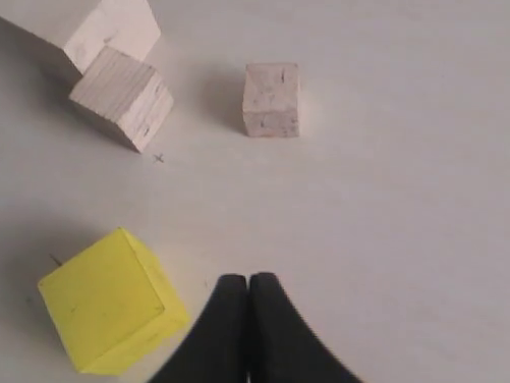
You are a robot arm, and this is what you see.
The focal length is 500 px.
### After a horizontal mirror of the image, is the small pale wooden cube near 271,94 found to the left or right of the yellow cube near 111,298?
left

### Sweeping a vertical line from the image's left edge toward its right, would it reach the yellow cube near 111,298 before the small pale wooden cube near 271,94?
yes

